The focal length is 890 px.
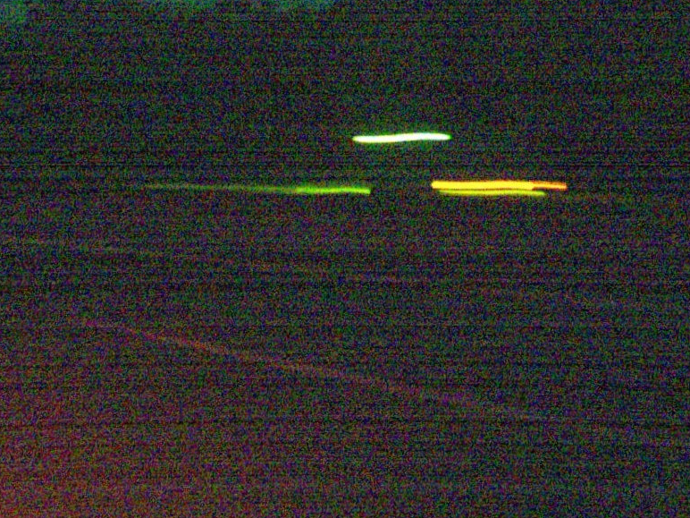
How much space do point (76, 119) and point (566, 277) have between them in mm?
65837

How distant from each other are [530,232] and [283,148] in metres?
51.5

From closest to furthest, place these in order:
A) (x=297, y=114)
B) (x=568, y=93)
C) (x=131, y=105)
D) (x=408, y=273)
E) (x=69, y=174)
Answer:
(x=408, y=273) → (x=69, y=174) → (x=568, y=93) → (x=131, y=105) → (x=297, y=114)

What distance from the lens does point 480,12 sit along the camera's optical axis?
7535cm

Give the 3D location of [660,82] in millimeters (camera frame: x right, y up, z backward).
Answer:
(16014, 8675, -44382)

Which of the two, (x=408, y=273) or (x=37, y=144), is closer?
(x=408, y=273)

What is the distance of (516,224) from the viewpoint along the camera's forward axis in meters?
10.6

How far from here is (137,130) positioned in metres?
68.5

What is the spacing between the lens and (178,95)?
73474mm

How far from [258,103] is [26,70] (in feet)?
72.2

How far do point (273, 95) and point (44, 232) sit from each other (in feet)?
185

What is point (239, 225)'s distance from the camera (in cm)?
1397

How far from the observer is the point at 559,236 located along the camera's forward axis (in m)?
10.3

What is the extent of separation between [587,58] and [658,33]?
931 centimetres

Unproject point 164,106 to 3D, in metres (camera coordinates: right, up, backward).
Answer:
(-13.85, 11.38, -67.62)

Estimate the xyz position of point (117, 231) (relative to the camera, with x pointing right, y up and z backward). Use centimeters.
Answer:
(-404, 49, -1599)

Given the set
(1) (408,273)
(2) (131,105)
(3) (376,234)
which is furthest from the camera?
(2) (131,105)

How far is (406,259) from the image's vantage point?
11.6 meters

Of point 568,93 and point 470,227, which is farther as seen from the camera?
point 568,93

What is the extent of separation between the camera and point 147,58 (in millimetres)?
67908

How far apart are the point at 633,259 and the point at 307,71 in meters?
66.8

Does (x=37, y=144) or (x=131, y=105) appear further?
(x=37, y=144)

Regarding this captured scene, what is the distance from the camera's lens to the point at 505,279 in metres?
10.1
